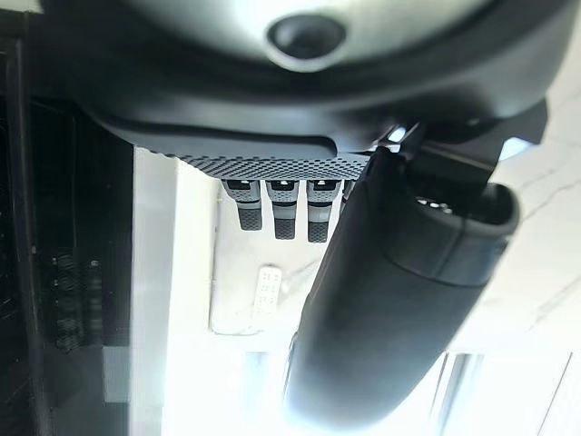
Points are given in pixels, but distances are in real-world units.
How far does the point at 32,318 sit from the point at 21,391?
0.094 metres

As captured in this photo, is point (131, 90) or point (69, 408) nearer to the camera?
point (131, 90)

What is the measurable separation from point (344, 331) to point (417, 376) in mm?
22

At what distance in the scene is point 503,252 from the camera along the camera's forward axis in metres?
0.051

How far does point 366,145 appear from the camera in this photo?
0.203ft

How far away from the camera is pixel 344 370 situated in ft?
0.225

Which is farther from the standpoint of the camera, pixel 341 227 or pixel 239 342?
pixel 239 342

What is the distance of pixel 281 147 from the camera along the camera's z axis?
0.215ft

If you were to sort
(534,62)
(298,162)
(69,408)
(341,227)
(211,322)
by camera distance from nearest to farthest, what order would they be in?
(534,62), (341,227), (298,162), (69,408), (211,322)

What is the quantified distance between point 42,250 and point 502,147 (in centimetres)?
37.3

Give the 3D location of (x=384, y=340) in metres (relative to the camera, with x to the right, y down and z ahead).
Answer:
(0.018, 0.025, 0.062)

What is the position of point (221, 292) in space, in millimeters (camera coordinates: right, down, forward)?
(-175, 133, 595)

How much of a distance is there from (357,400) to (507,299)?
2.289 feet

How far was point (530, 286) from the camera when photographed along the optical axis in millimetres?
604

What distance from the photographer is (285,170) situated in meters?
0.109

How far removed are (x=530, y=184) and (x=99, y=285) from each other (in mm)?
742

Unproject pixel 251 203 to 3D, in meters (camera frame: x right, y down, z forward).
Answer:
(-0.033, -0.018, 0.180)

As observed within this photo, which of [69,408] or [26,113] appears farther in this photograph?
[69,408]

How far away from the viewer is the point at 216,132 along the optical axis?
0.197 feet

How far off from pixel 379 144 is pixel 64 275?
351 mm

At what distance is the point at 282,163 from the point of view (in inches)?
3.76

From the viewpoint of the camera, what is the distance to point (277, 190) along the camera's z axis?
0.158 meters

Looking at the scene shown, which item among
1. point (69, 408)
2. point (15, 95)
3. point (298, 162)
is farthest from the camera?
point (69, 408)
